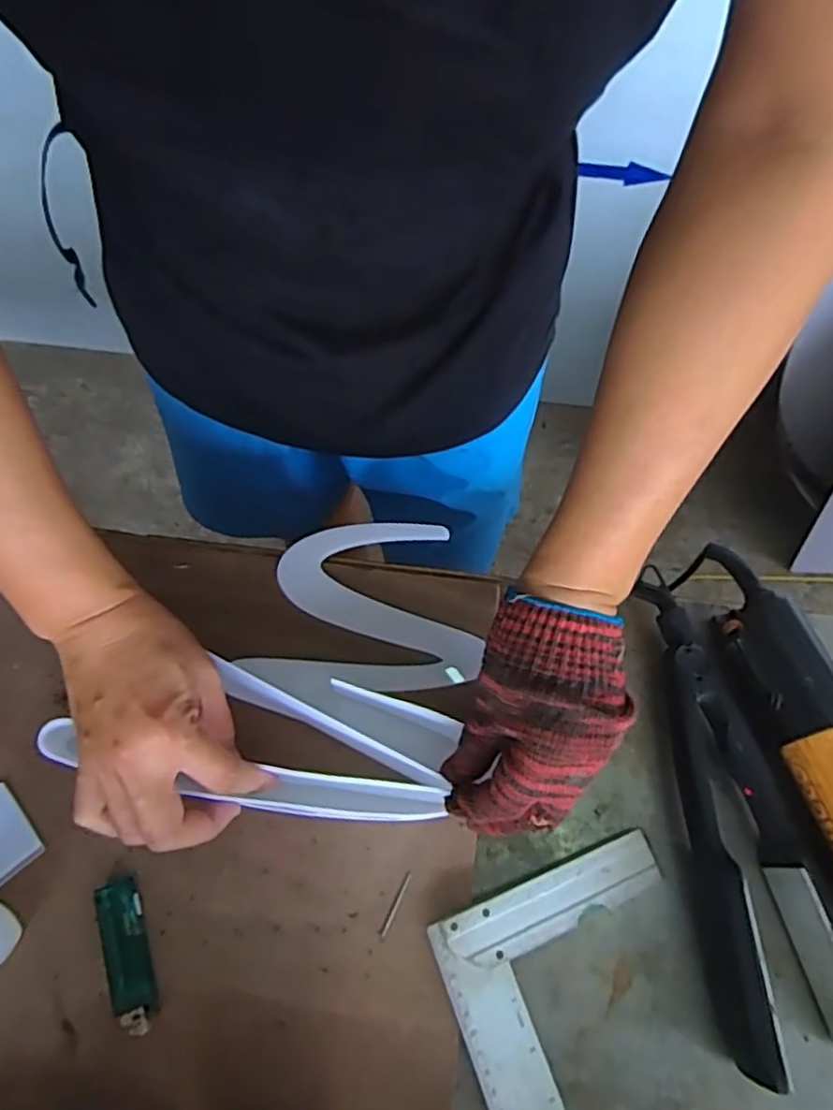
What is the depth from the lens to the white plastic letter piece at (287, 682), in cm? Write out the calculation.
Edge pixels: (40, 730), (463, 730)
Physical size parallel to the image plane ≈ 28.8 cm
Size in pixels = 463 - 40 = 423 px
Focal length ≈ 680 px
Distance from the camera = focal length · physical size / size in pixels = 680 · 28.8 / 423 = 46.3 cm
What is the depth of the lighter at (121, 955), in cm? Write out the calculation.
Edge pixels: (114, 876), (142, 1036)
Physical size parallel to the image plane ≈ 9.5 cm
Size in pixels = √((142 - 114)² + (1036 - 876)²) = 162 px
Distance from the camera = focal length · physical size / size in pixels = 680 · 9.5 / 162 = 39.9 cm
